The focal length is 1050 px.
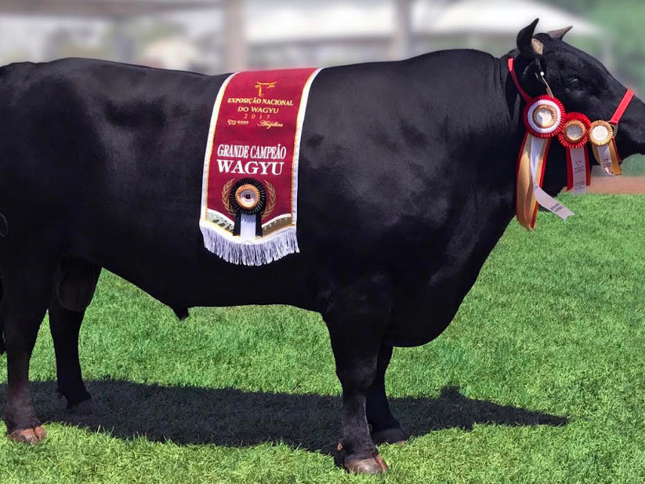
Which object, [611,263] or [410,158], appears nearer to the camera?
[410,158]

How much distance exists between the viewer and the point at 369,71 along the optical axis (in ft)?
17.0

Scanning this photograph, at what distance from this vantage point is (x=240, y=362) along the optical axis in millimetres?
6968

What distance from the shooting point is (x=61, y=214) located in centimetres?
531

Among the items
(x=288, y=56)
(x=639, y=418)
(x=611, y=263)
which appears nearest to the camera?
(x=639, y=418)

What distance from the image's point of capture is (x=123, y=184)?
5175 mm

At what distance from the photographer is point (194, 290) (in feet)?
17.2

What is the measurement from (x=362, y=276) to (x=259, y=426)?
49.3 inches

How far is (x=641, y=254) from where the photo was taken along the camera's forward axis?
10890 millimetres

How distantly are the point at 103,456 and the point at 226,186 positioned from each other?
1.47 metres

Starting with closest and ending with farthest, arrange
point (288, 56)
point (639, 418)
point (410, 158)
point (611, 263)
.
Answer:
point (410, 158) < point (639, 418) < point (611, 263) < point (288, 56)

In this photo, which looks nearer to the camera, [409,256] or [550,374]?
[409,256]

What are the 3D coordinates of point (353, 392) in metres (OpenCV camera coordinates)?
(0.15, 0.73, 5.04)

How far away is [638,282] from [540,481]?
17.0ft

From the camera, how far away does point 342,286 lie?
4939 mm

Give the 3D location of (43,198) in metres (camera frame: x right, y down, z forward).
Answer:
(-1.42, -0.22, 5.29)

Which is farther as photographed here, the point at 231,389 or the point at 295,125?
the point at 231,389

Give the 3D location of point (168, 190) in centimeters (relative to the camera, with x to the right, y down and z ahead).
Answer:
(-75, -25, 511)

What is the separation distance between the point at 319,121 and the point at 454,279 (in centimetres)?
100

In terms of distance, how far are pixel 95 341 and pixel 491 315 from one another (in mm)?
3134

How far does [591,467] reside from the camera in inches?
198

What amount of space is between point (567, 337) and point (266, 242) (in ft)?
11.4

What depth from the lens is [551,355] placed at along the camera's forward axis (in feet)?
23.5
